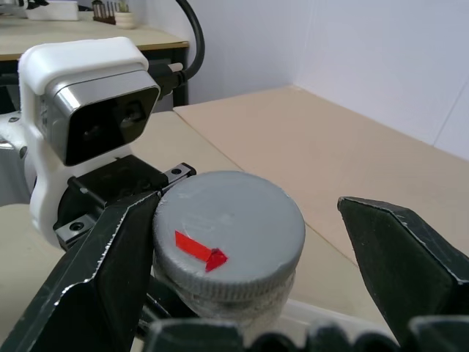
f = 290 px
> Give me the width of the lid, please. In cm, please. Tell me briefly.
Approximately 4.6 cm.
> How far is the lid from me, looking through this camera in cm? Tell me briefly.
8.8 cm.
